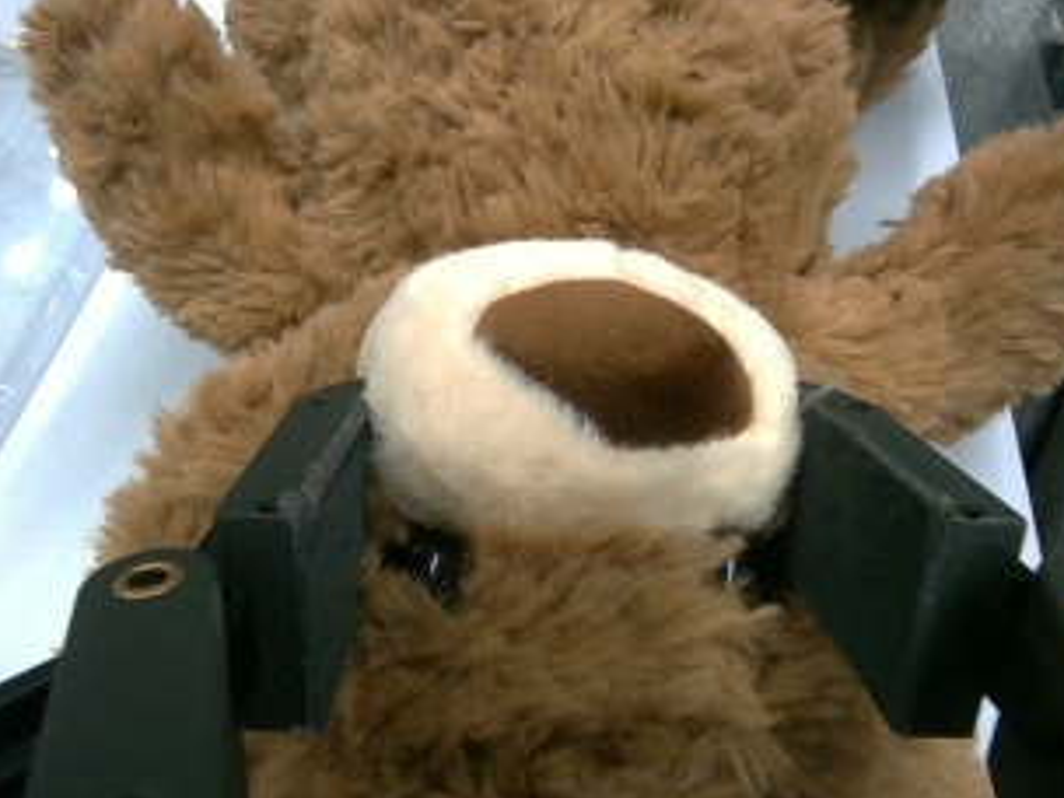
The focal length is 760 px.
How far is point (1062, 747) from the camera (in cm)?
5.8
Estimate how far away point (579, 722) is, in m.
0.083
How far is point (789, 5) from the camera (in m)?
0.165
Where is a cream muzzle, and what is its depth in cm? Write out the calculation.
Position in the image: (467, 442)
Edges: (368, 381), (795, 389)
Apparent size = √((795 − 368)² + (389 − 381)²) = 427 px
Physical size ≈ 5.3 cm
Depth = focal length × physical size ÷ apparent size = 760 × 5.3 ÷ 427 = 9.4 cm
